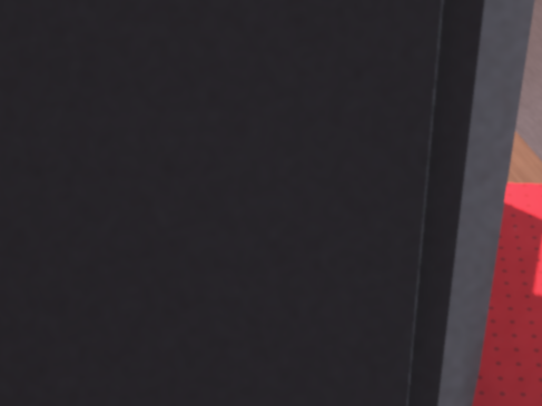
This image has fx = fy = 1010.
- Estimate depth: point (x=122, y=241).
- 0.292 m.
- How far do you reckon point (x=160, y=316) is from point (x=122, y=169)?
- Estimated: 0.054 m.
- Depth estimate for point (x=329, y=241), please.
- I'd say 0.268 m.
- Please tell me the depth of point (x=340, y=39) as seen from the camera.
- Close to 0.230 m.
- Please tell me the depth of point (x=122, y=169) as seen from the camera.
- The depth is 0.275 m.
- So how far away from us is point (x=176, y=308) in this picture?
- Somewhere near 0.302 m.
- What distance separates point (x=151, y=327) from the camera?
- Roughly 0.311 m from the viewpoint.
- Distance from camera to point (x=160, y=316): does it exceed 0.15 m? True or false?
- True
